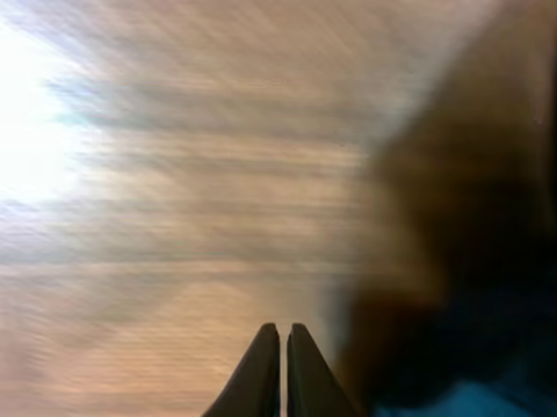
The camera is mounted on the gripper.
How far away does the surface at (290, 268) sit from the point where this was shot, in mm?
Somewhere near 135 millimeters.
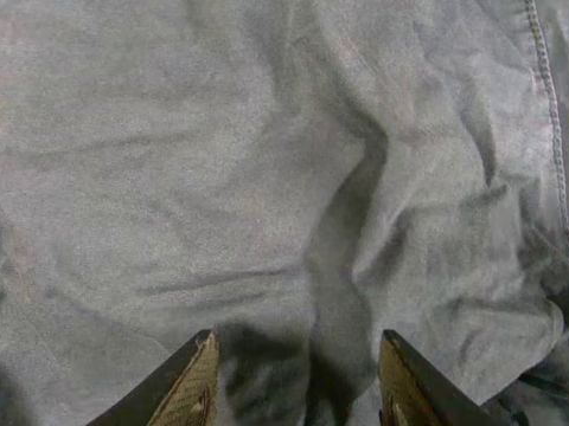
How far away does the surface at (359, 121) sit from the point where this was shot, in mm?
Somewhere near 141 millimeters.
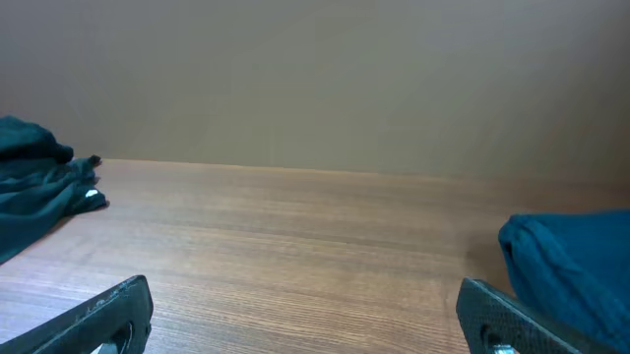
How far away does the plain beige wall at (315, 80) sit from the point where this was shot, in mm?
Somewhere near 574 millimeters.
